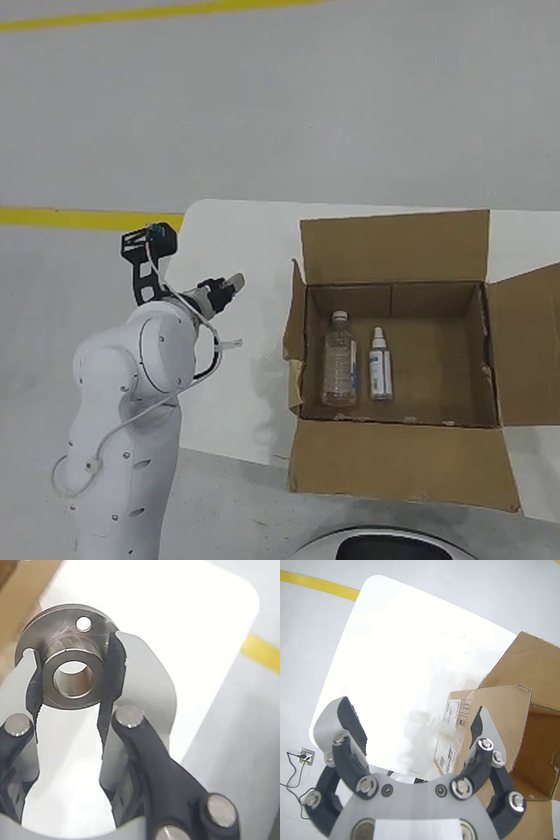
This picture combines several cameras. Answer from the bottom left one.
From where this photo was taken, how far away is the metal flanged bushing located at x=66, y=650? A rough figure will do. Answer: 12 cm
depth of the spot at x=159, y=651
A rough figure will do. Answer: 47 cm
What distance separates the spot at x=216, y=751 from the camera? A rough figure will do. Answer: 108 cm
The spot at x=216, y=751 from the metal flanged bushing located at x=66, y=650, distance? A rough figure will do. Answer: 103 cm
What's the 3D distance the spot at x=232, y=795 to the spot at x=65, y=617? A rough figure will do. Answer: 106 cm
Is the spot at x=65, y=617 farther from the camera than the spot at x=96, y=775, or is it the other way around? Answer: the spot at x=96, y=775
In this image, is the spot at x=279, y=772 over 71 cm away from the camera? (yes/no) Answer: yes
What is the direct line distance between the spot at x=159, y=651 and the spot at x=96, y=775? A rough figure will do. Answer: 22 cm
